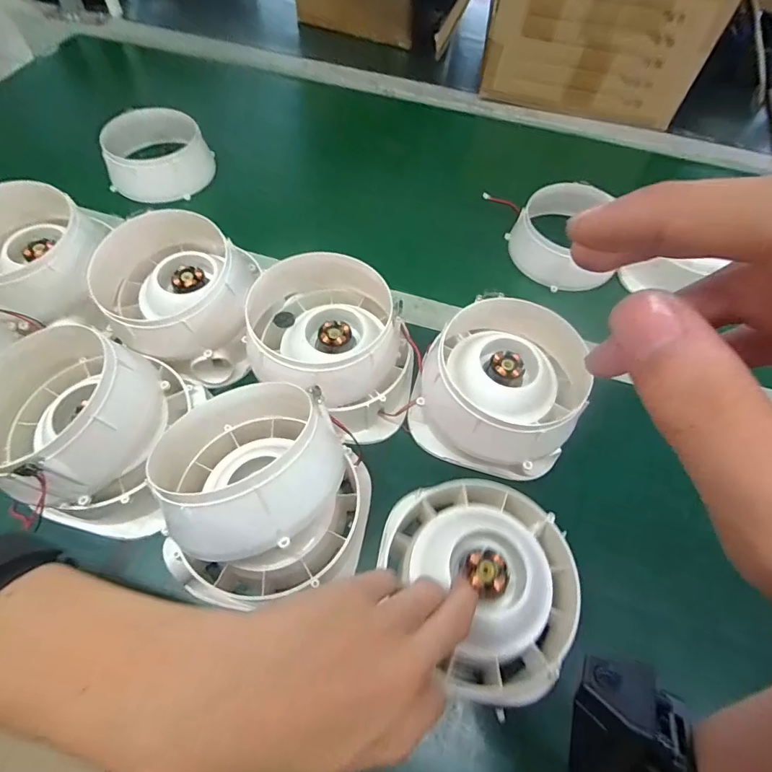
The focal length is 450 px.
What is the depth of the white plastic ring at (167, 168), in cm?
57.7
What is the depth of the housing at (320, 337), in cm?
39.3
